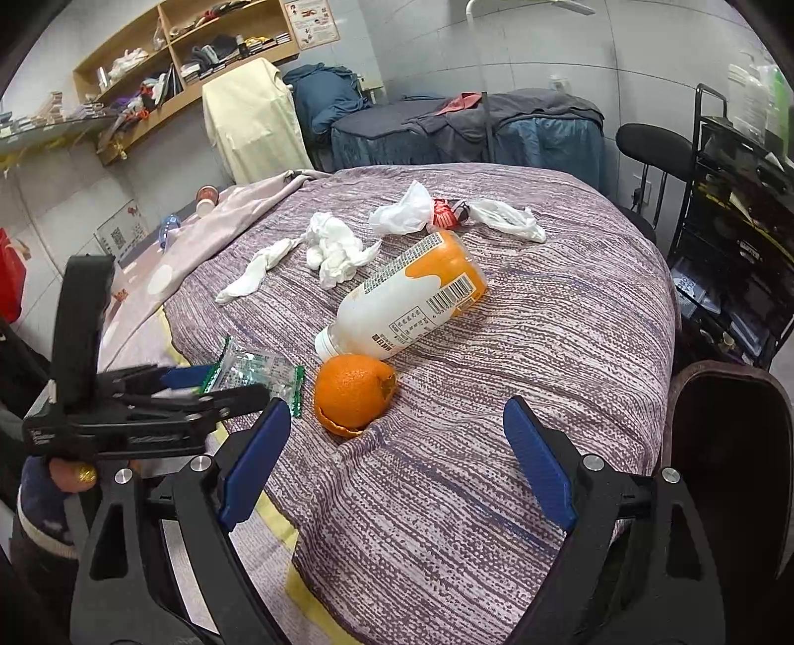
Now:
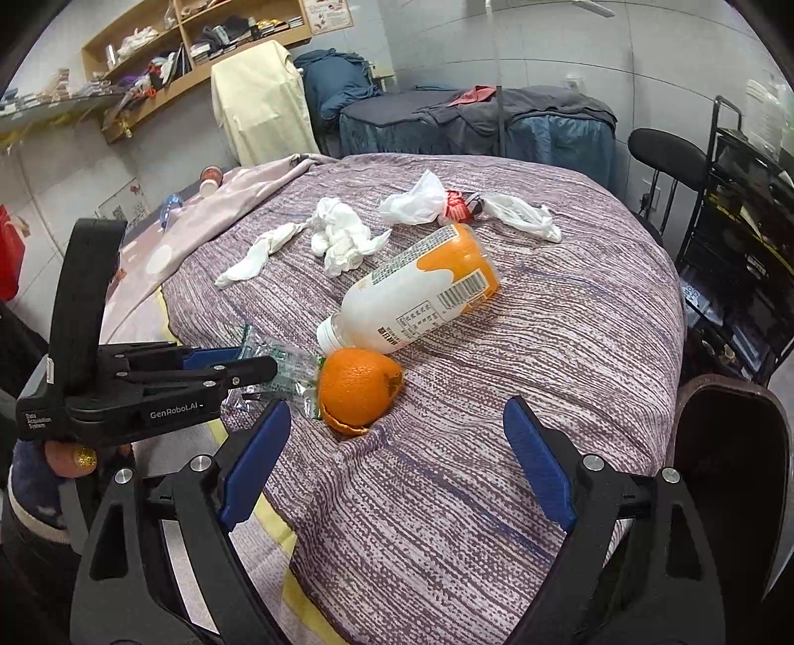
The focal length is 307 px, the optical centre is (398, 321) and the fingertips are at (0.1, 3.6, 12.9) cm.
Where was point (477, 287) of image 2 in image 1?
[464, 290]
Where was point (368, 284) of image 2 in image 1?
[360, 294]
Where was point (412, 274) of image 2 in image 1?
[401, 281]
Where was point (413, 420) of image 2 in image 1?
[409, 421]
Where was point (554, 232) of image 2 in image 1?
[538, 233]
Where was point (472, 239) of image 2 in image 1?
[457, 245]
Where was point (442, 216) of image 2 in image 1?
[430, 224]
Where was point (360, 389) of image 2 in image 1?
[354, 392]
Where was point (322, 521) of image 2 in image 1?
[323, 518]
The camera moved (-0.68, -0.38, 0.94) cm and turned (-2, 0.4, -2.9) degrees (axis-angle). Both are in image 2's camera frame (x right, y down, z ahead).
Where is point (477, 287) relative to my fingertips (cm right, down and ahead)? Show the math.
In image 1: (464, 290)
Lens distortion: too large to triangulate
Estimated depth ≈ 19.2 cm
Right of the camera ≈ 5.1 cm
Down from the camera ≈ -2.2 cm
From the fingertips = (right, down, depth) − fingertips = (5.1, -2.2, 19.2) − (0.1, 3.6, 12.9) = (5.0, -5.8, 6.3) cm
If I closed now, would that point be between the fingertips? no
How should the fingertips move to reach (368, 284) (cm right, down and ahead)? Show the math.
In image 1: (360, 294)
Lens distortion: small
Without the rotation = (360, 294) rotated by (2, -0.4, 2.9) degrees = (359, 281)
Parallax in x = 359 − 368 = -9 px, too small to triangulate
Estimated depth ≈ 21.4 cm
Right of the camera = (x − centre x) × depth ÷ focal length = (368 − 398) × 21.4 ÷ 307 = -2.1 cm
Down from the camera = (y − centre y) × depth ÷ focal length = (284 − 321) × 21.4 ÷ 307 = -2.6 cm
From the fingertips = (right, down, depth) − fingertips = (-2.1, -2.6, 21.4) − (0.1, 3.6, 12.9) = (-2.2, -6.2, 8.5) cm
If I closed now, would that point be between the fingertips? no
